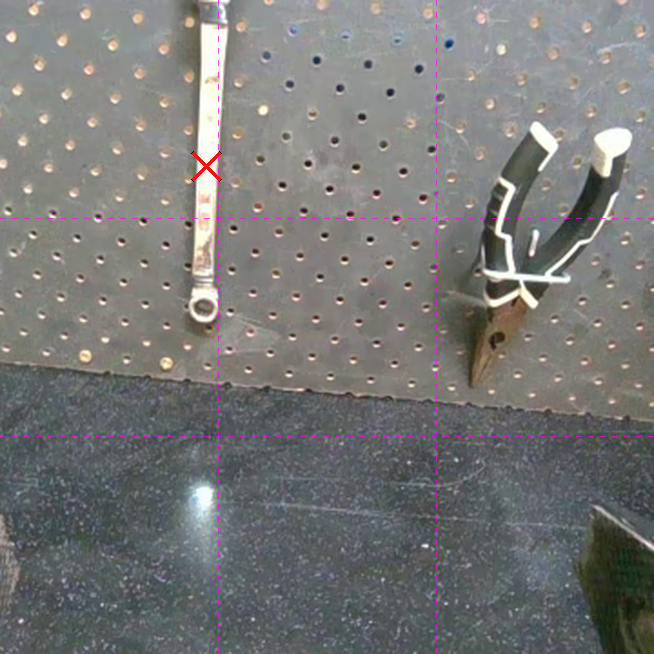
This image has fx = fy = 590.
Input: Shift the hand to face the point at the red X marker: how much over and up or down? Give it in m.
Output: Left by 0.057 metres / up by 0.011 metres.
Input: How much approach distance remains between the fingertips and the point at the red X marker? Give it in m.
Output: 0.249 metres.
